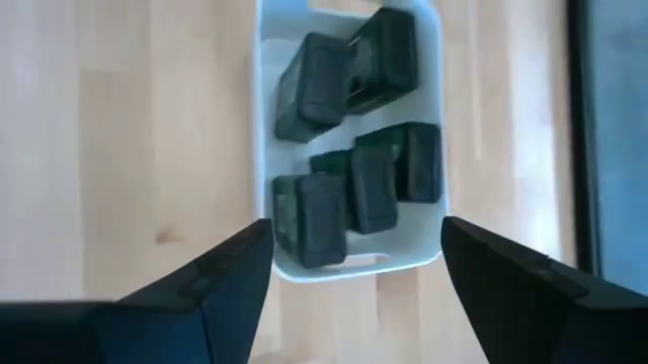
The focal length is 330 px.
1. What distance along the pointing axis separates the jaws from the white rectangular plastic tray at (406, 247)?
Approx. 11.6 cm
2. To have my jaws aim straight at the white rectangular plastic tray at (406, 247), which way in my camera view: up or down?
Down
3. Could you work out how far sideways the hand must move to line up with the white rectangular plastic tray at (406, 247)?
5.1 cm to the right
